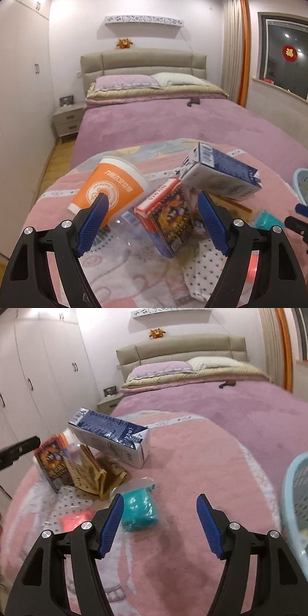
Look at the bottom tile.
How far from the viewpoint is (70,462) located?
19.7 cm

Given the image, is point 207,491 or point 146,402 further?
point 146,402

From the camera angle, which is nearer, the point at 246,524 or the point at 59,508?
the point at 246,524

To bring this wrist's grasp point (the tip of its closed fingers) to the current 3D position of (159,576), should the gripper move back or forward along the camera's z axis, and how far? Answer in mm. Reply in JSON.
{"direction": "back", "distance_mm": 23}

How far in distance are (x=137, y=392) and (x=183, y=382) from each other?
46.7cm

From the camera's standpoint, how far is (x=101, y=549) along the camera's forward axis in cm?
6.2

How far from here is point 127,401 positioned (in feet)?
4.03

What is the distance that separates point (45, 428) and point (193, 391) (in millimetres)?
1352

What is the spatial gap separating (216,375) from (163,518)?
60.20 inches

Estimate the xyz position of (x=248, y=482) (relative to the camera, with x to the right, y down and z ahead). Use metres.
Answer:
(0.113, 0.025, 0.149)

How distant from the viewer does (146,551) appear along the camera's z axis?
128 millimetres

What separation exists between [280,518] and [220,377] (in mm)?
1515

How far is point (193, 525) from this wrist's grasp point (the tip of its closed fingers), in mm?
43

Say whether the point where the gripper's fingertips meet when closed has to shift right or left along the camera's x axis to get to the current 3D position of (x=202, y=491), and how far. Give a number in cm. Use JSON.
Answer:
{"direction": "right", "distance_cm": 4.8}

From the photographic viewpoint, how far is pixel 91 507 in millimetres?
185

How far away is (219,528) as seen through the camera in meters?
0.07

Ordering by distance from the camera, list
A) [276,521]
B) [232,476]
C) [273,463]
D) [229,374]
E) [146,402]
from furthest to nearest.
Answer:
[229,374], [146,402], [273,463], [232,476], [276,521]

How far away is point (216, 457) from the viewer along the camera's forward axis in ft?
0.63

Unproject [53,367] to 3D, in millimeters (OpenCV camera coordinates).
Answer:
(-1106, -1014, 1038)

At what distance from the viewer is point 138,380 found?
4.399 ft

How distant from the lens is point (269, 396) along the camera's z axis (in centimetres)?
76.6

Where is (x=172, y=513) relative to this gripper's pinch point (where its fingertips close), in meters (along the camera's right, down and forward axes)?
(0.011, 0.020, 0.024)

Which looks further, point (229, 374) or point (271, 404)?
point (229, 374)

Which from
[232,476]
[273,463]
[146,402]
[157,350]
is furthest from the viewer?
[157,350]

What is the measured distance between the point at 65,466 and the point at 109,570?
173 millimetres

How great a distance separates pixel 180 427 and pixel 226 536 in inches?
8.76

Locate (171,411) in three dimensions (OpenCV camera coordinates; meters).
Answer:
(0.099, -0.300, 0.823)
